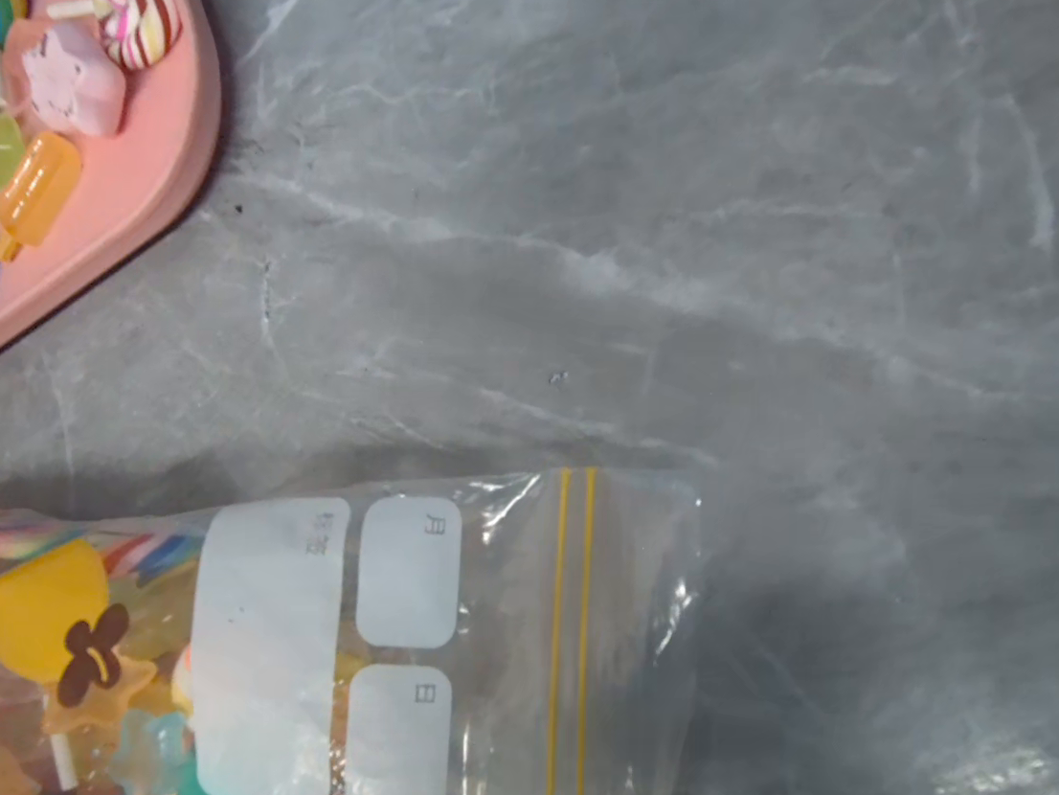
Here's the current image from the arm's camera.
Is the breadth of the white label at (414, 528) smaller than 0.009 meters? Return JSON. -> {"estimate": false}
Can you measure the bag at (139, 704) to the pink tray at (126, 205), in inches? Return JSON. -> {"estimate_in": 4.7}
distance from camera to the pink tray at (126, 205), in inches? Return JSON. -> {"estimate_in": 6.7}
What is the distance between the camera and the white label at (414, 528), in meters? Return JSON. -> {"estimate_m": 0.132}
